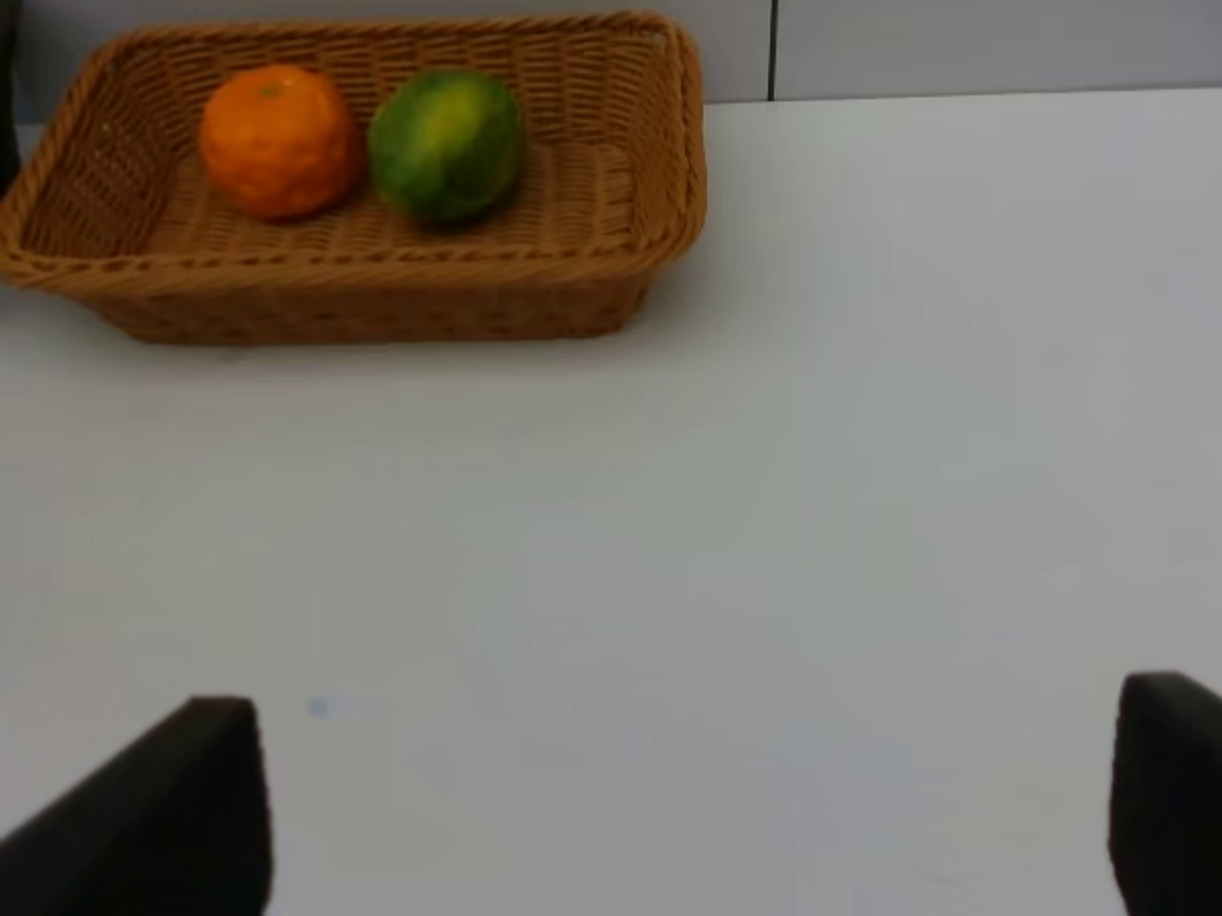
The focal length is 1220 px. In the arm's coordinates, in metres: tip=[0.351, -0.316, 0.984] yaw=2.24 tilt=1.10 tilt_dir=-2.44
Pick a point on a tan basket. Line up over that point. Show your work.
Tan basket: pixel (367, 284)
Going straight down, the gripper lands: below the image
Offset right in the image ~ -0.125 m
Offset up in the image ~ 0.308 m
Image right, in the arm's axes = (cos(yaw), sin(yaw)) = (cos(2.24), sin(2.24)) = (-0.620, 0.784)
Image up, in the arm's axes = (-sin(yaw), cos(yaw)) = (-0.784, -0.620)
Move = offset right * image right + offset up * image up = -0.125 * (-0.620, 0.784) + 0.308 * (-0.784, -0.620) = (-0.164, -0.289) m
New position = tip + move = (0.351, -0.316) + (-0.164, -0.289) = (0.187, -0.605) m
Distance to move = sqrt((-0.164)**2 + (-0.289)**2) = 0.332 m
Lined up before moving (within 0.02 m)? 0.332 >= 0.02, so no
